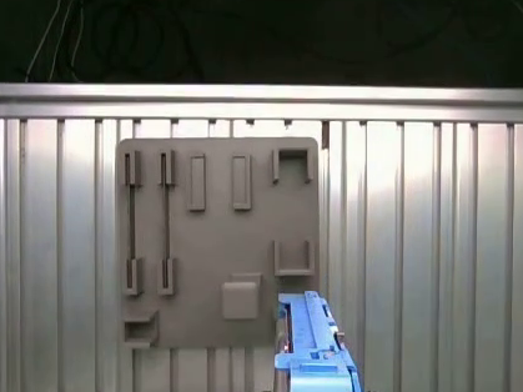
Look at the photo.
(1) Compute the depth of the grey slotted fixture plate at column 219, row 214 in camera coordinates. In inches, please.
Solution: About 20.2 in.
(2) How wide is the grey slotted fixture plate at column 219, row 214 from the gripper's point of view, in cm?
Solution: About 20.3 cm.
